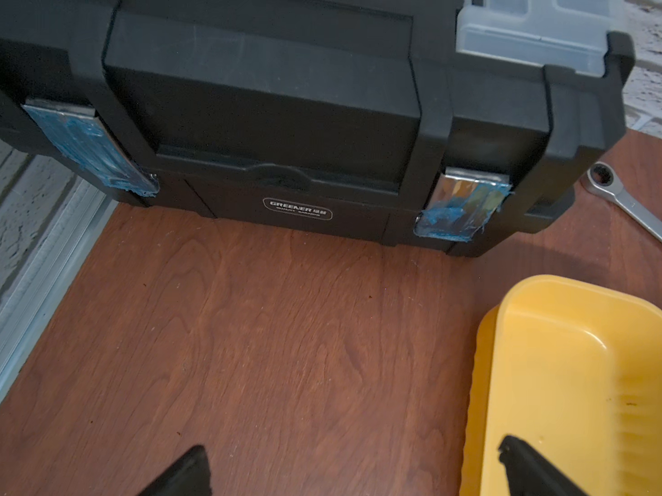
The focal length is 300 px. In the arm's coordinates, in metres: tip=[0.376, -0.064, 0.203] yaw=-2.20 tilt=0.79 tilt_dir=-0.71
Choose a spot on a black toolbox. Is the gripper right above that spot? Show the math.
Black toolbox: at (290, 114)
Where the gripper would land: (345, 403)
Gap right in the image ≈ -0.038 m
Gap up in the image ≈ 0.152 m
Image right, in the arm's axes = (cos(yaw), sin(yaw)) = (cos(-2.20), sin(-2.20)) = (-0.589, -0.808)
Image up, in the arm's axes = (-sin(yaw), cos(yaw)) = (0.808, -0.589)
Move = gap right * image right + gap up * image up = -0.038 * (-0.589, -0.808) + 0.152 * (0.808, -0.589) = (0.145, -0.059) m
Goal = tip + move = (0.376, -0.064) + (0.145, -0.059) = (0.521, -0.123) m
Distance to move = sqrt(0.145^2 + (-0.059)^2) = 0.157 m
Lined up (within 0.02 m)? 0.157 >= 0.02, so no
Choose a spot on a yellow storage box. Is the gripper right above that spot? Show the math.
Yellow storage box: at (586, 383)
Where the gripper would land: (345, 403)
Gap right in the image ≈ 0.233 m
Gap up in the image ≈ 0.016 m
Image right, in the arm's axes = (cos(yaw), sin(yaw)) = (cos(-2.20), sin(-2.20)) = (-0.589, -0.808)
Image up, in the arm's axes = (-sin(yaw), cos(yaw)) = (0.808, -0.589)
Move = gap right * image right + gap up * image up = 0.233 * (-0.589, -0.808) + 0.016 * (0.808, -0.589) = (-0.124, -0.198) m
Goal = tip + move = (0.376, -0.064) + (-0.124, -0.198) = (0.252, -0.262) m
Distance to move = sqrt((-0.124)^2 + (-0.198)^2) = 0.234 m
Lined up (within 0.02 m)? 0.234 >= 0.02, so no
